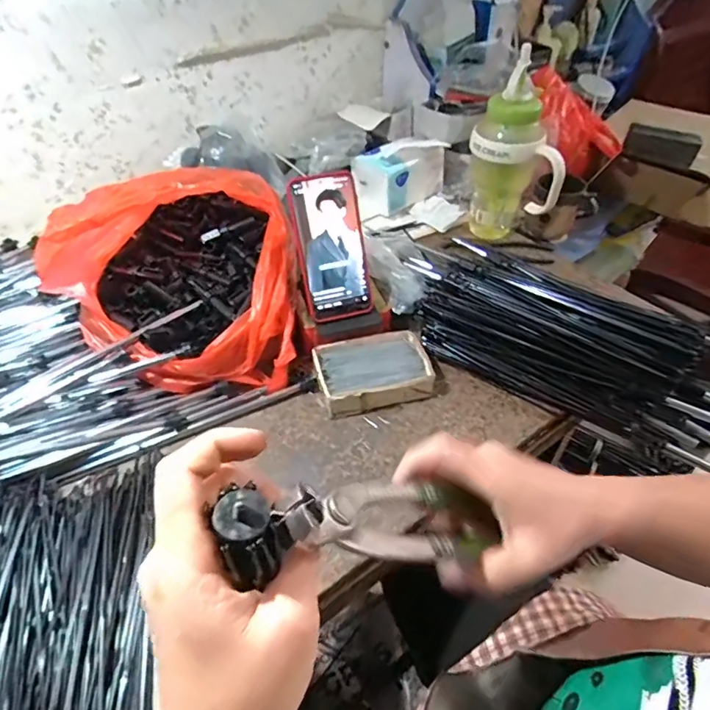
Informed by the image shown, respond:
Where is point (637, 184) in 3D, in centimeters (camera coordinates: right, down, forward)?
(55.3, -33.4, 94.3)

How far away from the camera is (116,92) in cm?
69.4

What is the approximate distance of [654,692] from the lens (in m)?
0.228

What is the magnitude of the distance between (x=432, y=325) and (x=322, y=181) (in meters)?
0.221

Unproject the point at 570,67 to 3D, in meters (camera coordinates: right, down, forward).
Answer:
(0.520, -0.692, 1.162)

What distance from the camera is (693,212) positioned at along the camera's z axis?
933 mm

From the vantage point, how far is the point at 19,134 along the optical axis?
0.651 meters

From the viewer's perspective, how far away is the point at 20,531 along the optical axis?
412mm

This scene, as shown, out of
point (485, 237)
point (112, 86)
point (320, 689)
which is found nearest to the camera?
point (112, 86)

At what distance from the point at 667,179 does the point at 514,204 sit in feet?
1.145

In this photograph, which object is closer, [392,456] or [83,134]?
[392,456]

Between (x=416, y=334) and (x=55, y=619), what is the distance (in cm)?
46.7

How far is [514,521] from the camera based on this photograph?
0.275 m

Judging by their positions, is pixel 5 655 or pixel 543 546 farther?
pixel 5 655

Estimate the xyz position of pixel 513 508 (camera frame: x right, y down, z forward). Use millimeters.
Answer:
(91, 88, 277)

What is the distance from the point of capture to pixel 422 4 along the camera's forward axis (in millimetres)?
914

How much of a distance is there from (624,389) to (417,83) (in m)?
0.676

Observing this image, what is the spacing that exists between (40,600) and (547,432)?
0.509 m

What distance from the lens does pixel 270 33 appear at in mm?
783

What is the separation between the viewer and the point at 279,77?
833mm

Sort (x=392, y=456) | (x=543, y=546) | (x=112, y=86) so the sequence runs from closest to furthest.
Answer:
(x=543, y=546) → (x=392, y=456) → (x=112, y=86)

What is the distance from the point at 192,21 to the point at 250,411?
585 mm

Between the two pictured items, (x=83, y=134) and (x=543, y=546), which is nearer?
(x=543, y=546)
